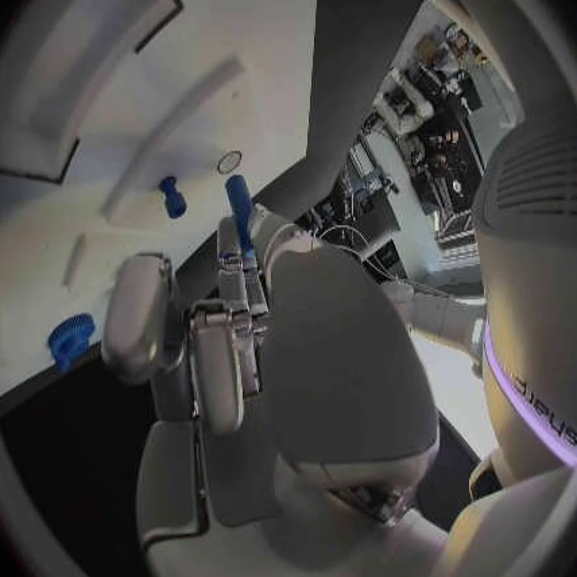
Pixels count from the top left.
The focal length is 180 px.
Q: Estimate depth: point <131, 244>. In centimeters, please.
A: 11.8
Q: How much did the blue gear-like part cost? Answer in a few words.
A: Can't tell from the photo.
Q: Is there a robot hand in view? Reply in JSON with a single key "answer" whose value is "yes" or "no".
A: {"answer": "yes"}
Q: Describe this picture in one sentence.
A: A wrist camera looks past a grey robot hand toward a white work surface holding several blue parts, with a cluttered workspace in the background.
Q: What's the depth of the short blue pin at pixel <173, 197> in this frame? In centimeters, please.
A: 9.6
